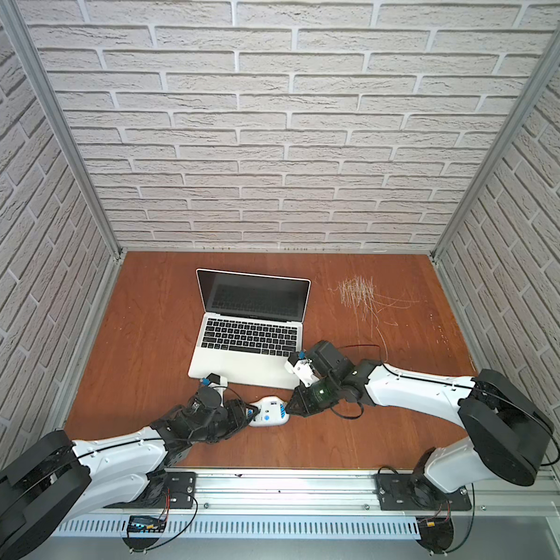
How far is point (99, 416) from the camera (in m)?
0.864
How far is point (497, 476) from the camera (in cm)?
47.3
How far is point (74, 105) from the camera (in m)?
0.875
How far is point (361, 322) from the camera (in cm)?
104.7
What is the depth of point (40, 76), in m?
0.803
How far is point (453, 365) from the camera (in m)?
0.964
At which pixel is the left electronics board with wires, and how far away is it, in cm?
(136, 524), 73.7 cm
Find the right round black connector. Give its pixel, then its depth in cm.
(437, 534), 71.2 cm
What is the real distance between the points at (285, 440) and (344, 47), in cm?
93.5
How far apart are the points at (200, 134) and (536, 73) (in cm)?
83.1
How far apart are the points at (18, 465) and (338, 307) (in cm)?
87.6
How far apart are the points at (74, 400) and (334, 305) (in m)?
0.794
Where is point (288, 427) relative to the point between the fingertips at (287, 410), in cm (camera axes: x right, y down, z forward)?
0.3, 4.4, 0.7
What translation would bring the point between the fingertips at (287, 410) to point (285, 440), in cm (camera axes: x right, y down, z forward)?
-0.5, 6.9, -0.9
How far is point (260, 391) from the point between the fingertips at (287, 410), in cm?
9.9
